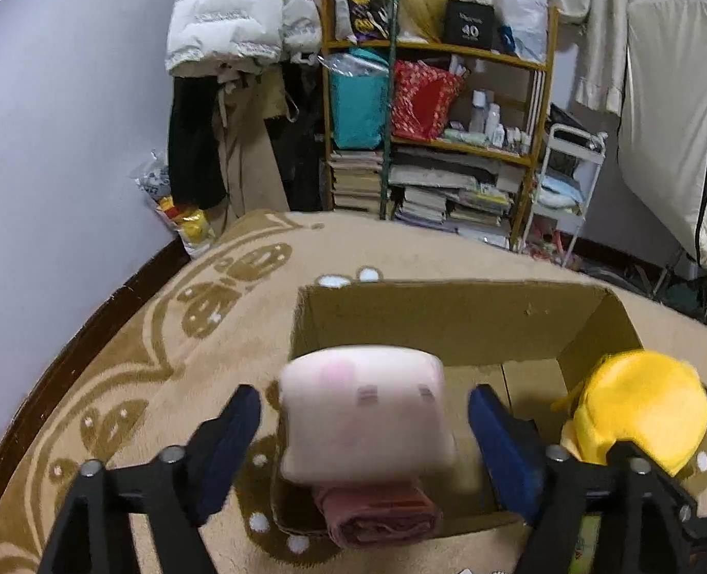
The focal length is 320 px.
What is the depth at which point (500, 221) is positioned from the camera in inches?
40.61

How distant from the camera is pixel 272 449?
0.733ft

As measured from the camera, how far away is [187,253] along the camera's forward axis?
1.10m

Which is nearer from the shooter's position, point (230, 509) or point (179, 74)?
point (230, 509)

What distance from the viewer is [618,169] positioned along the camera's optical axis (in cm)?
88.8

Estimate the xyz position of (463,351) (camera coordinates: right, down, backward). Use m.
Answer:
(0.093, 0.054, -0.256)

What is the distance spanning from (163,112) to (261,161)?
0.46m

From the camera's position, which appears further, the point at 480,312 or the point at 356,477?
the point at 480,312

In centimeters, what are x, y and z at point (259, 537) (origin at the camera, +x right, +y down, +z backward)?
(-7.1, 18.1, -17.0)

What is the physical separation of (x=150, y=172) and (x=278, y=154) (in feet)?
1.50

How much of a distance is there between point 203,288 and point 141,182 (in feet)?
2.50

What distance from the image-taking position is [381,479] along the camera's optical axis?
104mm

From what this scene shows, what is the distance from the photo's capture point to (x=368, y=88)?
2.605 ft

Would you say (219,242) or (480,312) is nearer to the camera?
(480,312)

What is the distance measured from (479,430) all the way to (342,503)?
56mm

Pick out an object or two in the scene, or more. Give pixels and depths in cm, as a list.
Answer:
- tan patterned blanket [112,381]: 27.7 cm
- rolled pink cloth [380,514]: 9.0 cm
- open cardboard box [452,319]: 22.6 cm
- pink cube plush [364,417]: 11.4 cm
- shelf [441,139]: 91.0 cm

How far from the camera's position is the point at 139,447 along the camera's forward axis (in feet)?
0.69

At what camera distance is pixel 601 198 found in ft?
3.27
